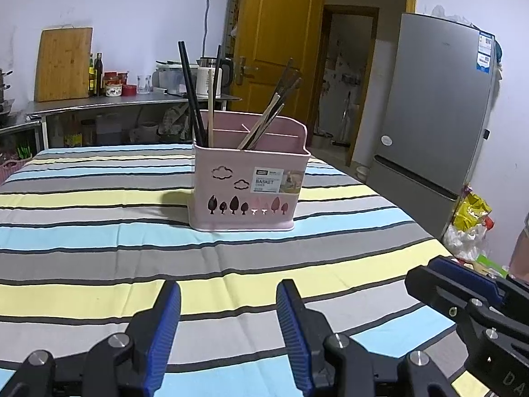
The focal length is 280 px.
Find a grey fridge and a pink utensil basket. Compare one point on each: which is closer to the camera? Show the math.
Grey fridge: pixel (434, 131), depth ≈ 94.3 cm
Pink utensil basket: pixel (242, 190), depth ≈ 34.4 cm
Compare the depths: 34.4 < 94.3
Answer: pink utensil basket
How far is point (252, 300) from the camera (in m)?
0.263
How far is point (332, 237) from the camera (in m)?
0.369
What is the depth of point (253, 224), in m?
0.371
